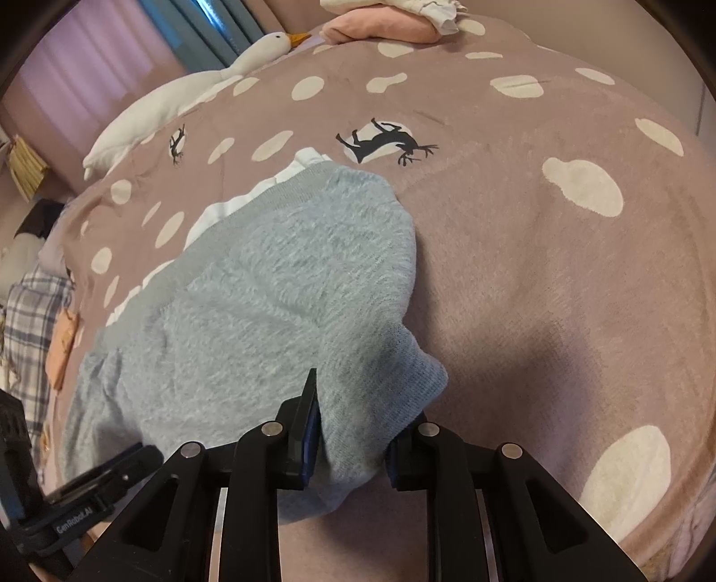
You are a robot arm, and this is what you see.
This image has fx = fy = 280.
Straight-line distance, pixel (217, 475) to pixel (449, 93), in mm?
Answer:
365 mm
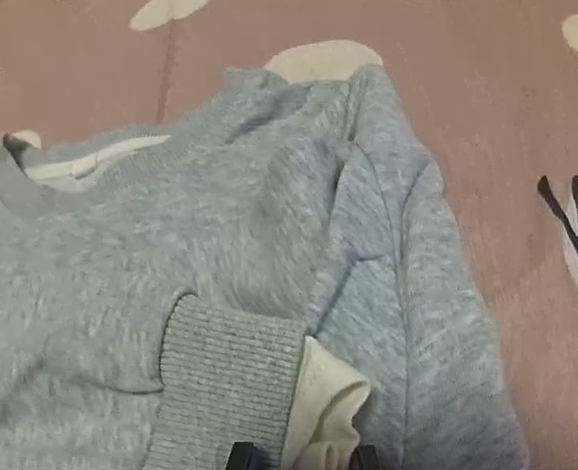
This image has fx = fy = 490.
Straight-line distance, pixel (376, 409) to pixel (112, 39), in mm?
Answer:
345 mm
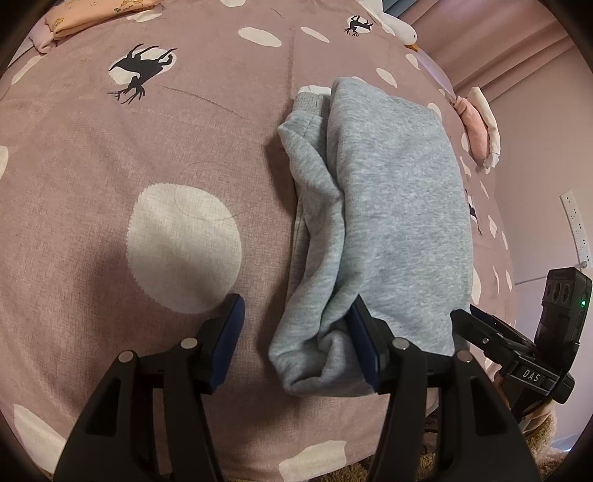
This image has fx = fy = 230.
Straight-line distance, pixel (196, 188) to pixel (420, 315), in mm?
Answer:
149 mm
